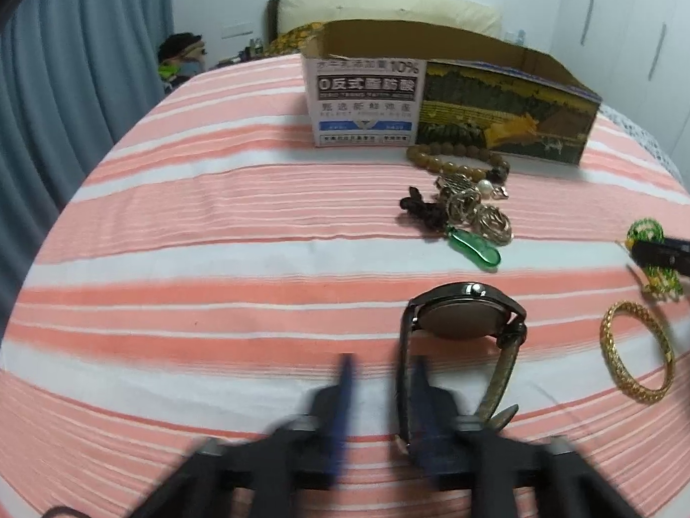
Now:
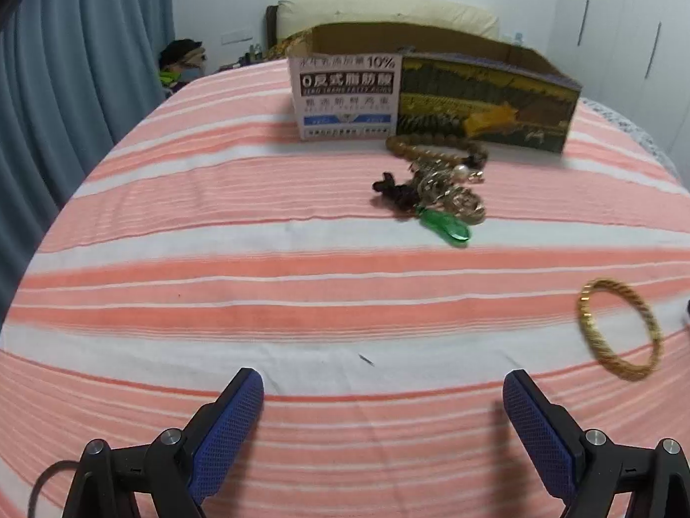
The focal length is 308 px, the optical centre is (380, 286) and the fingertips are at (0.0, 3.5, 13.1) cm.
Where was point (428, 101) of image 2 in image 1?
[450, 110]
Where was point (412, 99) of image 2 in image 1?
[434, 107]
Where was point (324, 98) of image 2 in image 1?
[342, 103]
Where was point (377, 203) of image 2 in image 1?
[403, 221]
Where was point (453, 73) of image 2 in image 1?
[478, 82]
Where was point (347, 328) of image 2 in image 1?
[382, 363]
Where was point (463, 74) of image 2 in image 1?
[488, 83]
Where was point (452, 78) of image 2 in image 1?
[477, 86]
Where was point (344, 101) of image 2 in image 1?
[363, 107]
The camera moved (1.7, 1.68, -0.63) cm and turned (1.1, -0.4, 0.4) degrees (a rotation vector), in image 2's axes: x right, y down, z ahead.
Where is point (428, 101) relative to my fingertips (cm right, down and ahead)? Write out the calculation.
In image 1: (450, 110)
Lens distortion: too large to triangulate
Estimated depth ≈ 22.7 cm
Right of the camera ≈ 4.1 cm
Down from the camera ≈ -15.8 cm
Offset = (right, down, depth) - fingertips = (4.1, -15.8, 22.7) - (0.0, 3.5, 13.1) = (4.1, -19.3, 9.6) cm
If I closed now, would that point be between the fingertips? no
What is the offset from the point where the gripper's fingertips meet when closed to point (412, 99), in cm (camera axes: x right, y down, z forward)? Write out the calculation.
In image 1: (434, 107)
Lens distortion: too large to triangulate
Estimated depth ≈ 22.5 cm
Right of the camera ≈ 2.7 cm
Down from the camera ≈ -15.8 cm
Offset = (right, down, depth) - fingertips = (2.7, -15.8, 22.5) - (0.0, 3.5, 13.1) = (2.7, -19.3, 9.4) cm
If I closed now, would that point be between the fingertips? no
